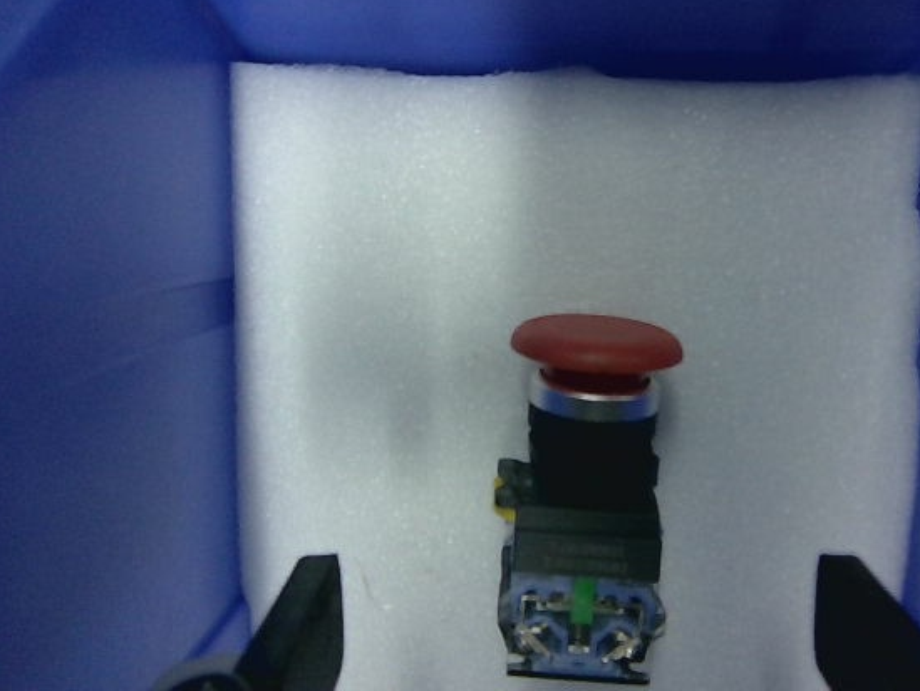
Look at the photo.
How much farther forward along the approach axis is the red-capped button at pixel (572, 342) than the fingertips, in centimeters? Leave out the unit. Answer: 1.0
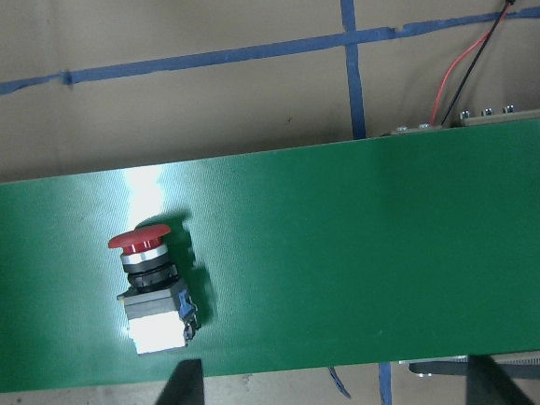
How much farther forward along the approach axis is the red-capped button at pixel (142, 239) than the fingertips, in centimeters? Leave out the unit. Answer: 11.9
